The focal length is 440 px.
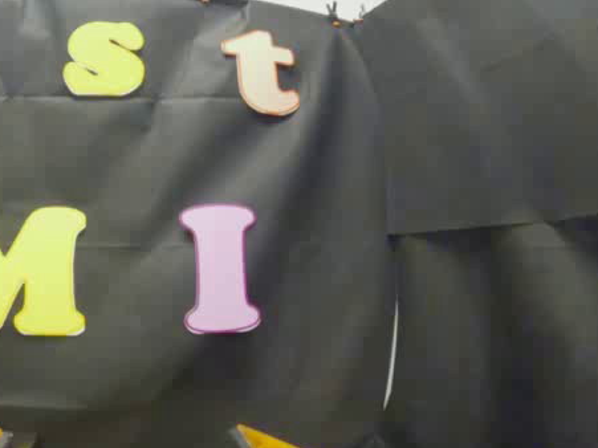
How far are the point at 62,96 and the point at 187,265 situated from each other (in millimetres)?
532

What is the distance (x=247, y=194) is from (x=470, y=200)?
50.6cm

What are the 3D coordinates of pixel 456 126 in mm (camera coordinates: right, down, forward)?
(371, -240, 877)

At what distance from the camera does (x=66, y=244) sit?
2.540 feet

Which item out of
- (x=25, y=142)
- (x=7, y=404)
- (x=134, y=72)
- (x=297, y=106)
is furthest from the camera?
(x=297, y=106)

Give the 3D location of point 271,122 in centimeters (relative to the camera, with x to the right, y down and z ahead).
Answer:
(-5.5, -28.9, 106.3)

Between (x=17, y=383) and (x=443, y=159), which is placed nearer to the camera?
(x=17, y=383)

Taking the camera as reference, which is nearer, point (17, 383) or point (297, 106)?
point (17, 383)

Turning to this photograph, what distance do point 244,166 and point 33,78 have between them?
1.818 feet

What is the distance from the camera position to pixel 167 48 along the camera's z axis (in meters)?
0.981

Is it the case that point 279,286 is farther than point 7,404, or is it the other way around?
point 279,286

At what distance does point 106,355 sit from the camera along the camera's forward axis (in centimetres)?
76.1

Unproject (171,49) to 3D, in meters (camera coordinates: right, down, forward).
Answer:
(-0.279, -0.517, 0.987)

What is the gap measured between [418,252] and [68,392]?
872mm

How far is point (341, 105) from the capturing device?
1144 millimetres

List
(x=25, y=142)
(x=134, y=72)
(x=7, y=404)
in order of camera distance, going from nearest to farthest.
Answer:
(x=7, y=404), (x=25, y=142), (x=134, y=72)

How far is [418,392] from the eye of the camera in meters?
0.941

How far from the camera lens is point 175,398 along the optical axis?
0.810 metres

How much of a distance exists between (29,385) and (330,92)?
3.626 ft

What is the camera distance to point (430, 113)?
3.119 feet

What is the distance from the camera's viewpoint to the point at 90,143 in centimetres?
83.7

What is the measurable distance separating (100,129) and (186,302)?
1.573 feet

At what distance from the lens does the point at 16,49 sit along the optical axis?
793mm
